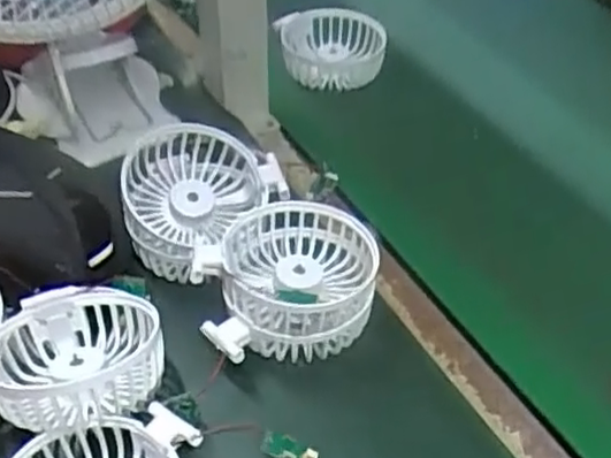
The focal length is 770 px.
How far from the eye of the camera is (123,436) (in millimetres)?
392

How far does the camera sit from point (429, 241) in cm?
64.7

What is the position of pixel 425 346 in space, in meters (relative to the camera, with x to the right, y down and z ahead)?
(0.073, 0.072, 0.462)

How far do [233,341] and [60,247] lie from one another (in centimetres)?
12.0

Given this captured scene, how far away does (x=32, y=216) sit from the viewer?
46.0cm

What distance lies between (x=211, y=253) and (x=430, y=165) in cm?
27.6

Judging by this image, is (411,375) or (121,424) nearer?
(121,424)

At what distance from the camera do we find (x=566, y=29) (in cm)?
83.3

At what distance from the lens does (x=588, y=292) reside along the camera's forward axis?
538 millimetres

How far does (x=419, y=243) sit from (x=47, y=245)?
312 mm

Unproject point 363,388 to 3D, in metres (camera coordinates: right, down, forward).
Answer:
(0.033, 0.092, 0.439)

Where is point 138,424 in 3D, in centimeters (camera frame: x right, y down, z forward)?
(-8.3, 9.8, 38.2)

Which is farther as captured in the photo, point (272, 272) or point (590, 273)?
point (590, 273)

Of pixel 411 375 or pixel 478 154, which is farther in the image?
pixel 478 154

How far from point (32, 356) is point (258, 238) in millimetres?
147

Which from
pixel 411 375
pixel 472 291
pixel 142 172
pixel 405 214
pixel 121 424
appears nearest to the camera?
pixel 121 424

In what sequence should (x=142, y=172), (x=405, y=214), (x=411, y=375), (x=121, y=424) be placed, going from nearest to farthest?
(x=121, y=424) → (x=411, y=375) → (x=142, y=172) → (x=405, y=214)

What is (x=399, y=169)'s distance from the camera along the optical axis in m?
0.678

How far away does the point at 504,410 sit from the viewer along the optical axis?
16.82 inches

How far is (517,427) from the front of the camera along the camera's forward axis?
420mm

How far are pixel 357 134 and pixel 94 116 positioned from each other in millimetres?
231

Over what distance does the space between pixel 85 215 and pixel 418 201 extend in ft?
0.953

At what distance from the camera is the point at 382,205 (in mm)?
682
